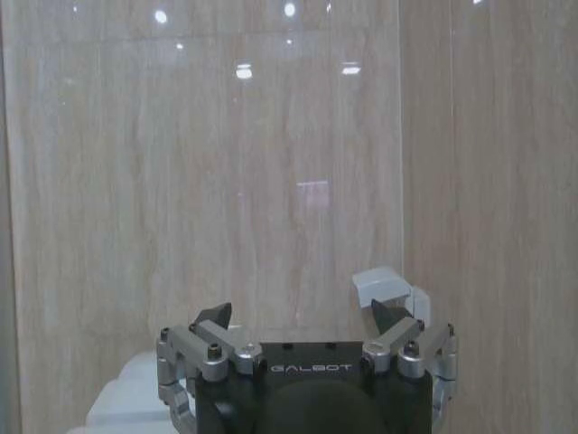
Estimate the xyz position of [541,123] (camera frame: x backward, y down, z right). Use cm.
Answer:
(-32.7, -8.3, 28.3)

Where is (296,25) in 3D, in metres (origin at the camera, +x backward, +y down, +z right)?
(-0.777, -0.390, 0.015)

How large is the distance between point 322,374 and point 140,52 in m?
0.875

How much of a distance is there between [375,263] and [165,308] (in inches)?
21.80

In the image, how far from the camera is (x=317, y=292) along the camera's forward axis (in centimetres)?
75.9

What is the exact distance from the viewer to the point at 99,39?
78.4cm

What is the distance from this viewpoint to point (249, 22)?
78.0cm

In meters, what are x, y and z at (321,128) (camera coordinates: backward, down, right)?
(-0.773, -0.183, 0.081)

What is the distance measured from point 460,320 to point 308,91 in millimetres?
535

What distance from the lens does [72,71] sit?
78.5 centimetres

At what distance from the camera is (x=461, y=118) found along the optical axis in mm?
489

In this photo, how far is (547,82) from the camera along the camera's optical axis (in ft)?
1.048

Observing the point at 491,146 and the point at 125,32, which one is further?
the point at 125,32

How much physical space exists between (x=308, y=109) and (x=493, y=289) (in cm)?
52.8

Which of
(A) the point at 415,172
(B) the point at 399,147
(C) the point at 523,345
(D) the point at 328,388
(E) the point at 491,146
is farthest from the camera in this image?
(B) the point at 399,147

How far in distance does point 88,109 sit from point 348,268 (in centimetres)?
76.4

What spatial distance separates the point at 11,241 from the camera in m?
0.773

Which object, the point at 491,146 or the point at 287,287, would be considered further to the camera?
the point at 287,287

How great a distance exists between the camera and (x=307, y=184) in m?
0.771

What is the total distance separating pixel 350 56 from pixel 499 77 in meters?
0.437

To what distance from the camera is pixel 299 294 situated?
761 millimetres

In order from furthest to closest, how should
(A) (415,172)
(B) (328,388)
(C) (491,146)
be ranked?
1. (A) (415,172)
2. (C) (491,146)
3. (B) (328,388)

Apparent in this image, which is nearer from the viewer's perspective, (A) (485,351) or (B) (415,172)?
(A) (485,351)
